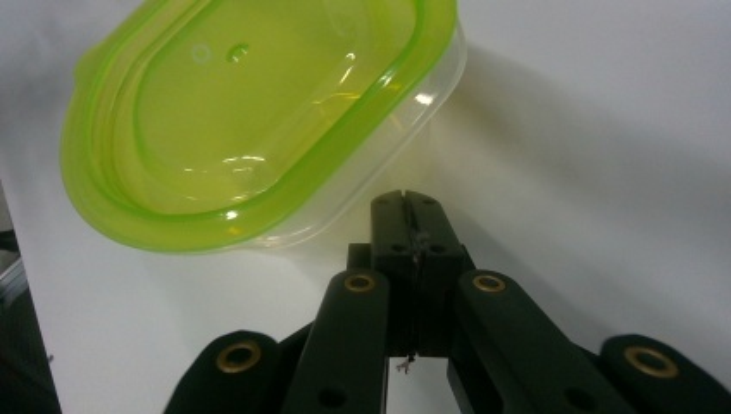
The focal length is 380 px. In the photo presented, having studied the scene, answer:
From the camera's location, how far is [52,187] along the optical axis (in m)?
0.20

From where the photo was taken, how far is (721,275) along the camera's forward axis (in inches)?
3.63

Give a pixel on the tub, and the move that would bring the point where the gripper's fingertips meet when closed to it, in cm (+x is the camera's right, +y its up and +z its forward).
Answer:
[250, 112], offset (-6.3, 5.1, 6.4)

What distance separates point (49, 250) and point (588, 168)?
233 millimetres

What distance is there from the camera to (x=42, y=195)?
201 mm

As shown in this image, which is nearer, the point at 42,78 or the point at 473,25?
the point at 473,25

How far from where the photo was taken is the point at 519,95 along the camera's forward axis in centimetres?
13.1

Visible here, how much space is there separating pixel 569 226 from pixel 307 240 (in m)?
0.08

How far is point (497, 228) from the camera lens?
11.5 centimetres

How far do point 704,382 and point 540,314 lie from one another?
0.02 metres

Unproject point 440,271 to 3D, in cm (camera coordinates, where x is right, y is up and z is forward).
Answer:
(1.5, -1.3, 7.6)

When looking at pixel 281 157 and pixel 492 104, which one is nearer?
pixel 492 104

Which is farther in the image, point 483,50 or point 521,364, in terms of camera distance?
point 483,50

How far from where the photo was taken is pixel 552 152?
0.391ft

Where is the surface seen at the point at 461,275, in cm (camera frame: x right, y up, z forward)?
(1.9, -1.4, 7.5)

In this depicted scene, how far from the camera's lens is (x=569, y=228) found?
10.8 cm

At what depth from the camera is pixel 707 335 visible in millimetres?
88

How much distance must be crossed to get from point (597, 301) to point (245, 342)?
0.293ft
